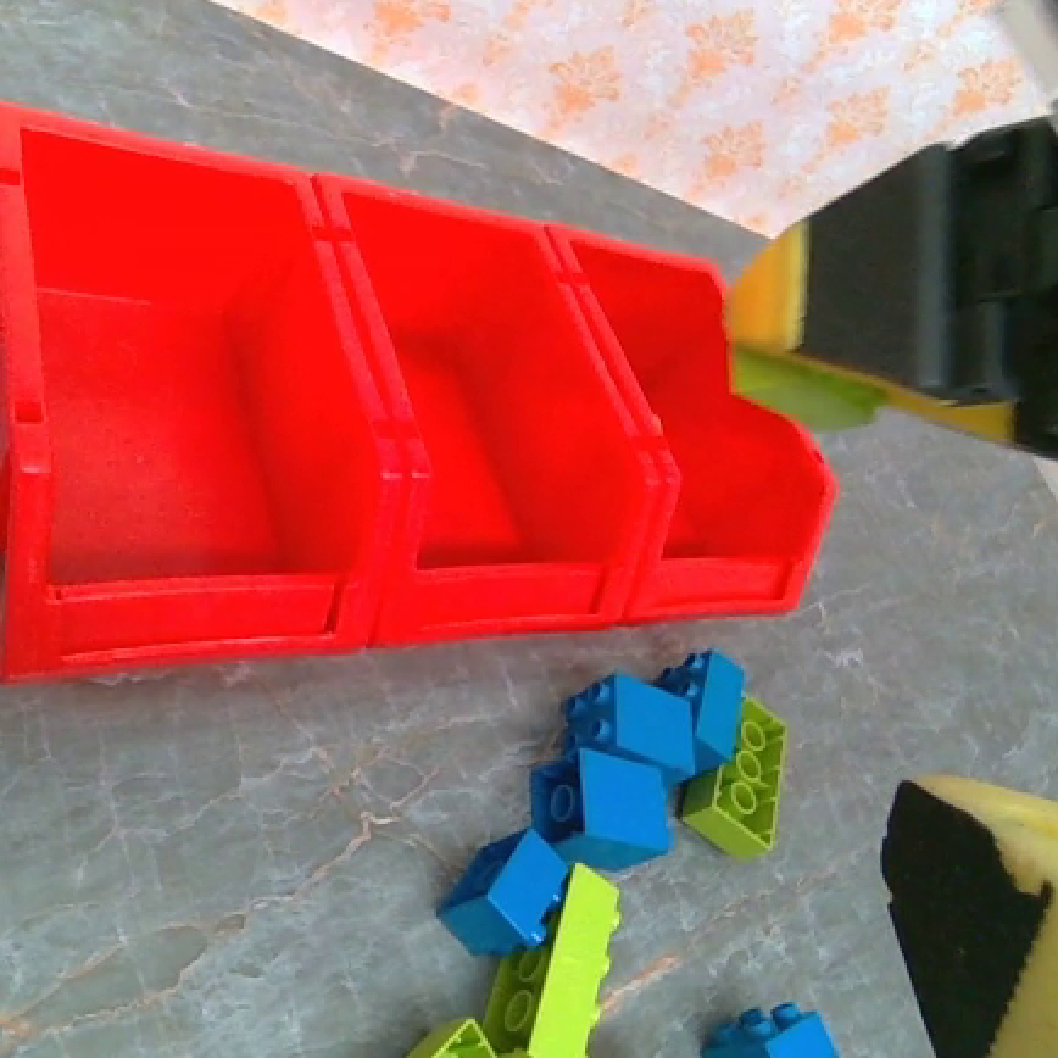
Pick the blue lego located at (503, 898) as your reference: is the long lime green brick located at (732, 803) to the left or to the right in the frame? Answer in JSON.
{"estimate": "right"}
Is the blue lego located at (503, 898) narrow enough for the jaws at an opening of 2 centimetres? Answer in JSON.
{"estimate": false}
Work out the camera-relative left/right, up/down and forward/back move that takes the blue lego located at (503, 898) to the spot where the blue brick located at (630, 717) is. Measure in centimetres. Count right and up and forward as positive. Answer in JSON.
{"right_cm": 5.6, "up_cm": 4.1, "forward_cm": 6.6}
